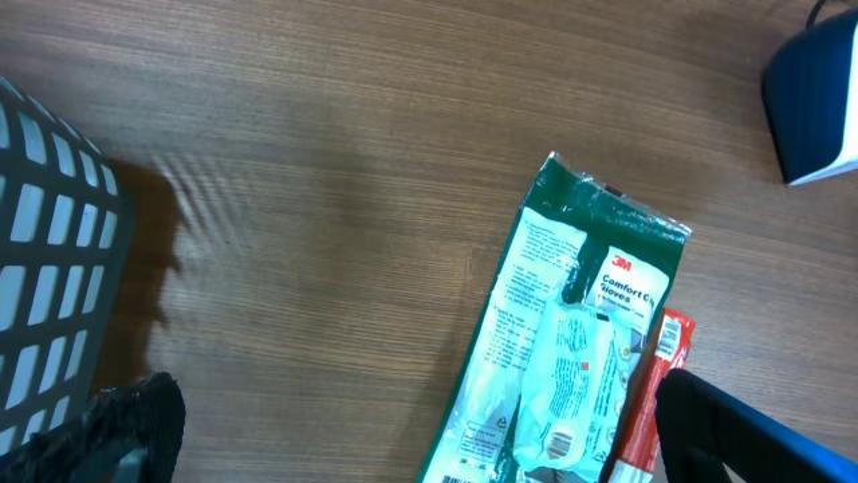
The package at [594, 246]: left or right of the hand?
Right.

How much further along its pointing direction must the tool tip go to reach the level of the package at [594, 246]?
Around 8.7 in.

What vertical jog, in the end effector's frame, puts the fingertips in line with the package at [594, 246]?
Down 2.9 in.

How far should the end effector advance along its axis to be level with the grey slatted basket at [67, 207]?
Around 4.7 in.

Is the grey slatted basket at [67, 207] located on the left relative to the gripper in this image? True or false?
True.

